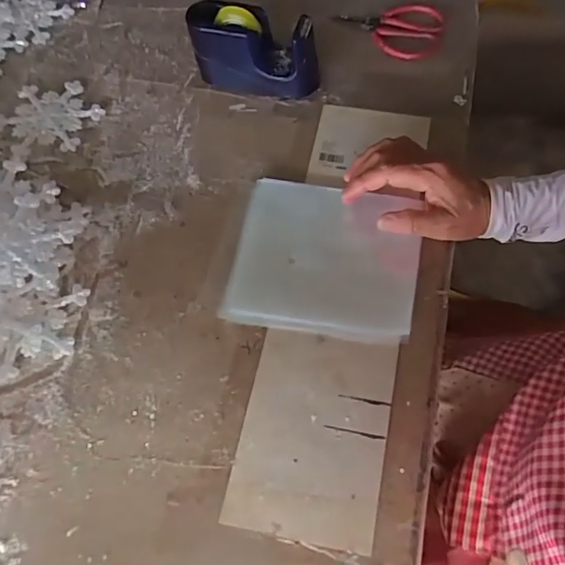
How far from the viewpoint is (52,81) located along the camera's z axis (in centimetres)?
59.7

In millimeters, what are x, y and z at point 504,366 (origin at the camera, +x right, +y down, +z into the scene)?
(247, 93, 546)

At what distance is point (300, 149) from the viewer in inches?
21.14

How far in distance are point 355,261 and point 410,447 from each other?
6.64 inches

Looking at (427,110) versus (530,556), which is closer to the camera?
(530,556)

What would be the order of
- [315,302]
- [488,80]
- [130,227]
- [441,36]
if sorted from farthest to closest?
[488,80]
[441,36]
[130,227]
[315,302]

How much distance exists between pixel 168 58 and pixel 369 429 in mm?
480

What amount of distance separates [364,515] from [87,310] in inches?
11.57

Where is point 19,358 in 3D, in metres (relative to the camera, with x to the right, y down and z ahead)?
(-0.225, 0.065, 0.468)

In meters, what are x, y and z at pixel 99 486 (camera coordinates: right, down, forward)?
(-0.140, 0.157, 0.420)

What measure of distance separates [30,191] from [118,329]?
15.7 centimetres

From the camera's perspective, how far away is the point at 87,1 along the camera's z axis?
2.164 ft

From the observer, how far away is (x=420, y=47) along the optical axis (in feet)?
1.916

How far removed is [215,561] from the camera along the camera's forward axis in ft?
1.276

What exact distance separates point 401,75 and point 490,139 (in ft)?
2.408

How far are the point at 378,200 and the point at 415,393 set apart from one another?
7.37 inches

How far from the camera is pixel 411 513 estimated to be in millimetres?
385

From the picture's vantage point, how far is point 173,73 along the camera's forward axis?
59.5 centimetres

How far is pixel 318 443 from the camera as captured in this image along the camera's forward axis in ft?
1.352

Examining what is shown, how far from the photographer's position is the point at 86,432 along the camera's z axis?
436mm

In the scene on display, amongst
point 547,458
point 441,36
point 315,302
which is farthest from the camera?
point 441,36

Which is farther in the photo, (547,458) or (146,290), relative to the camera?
(146,290)
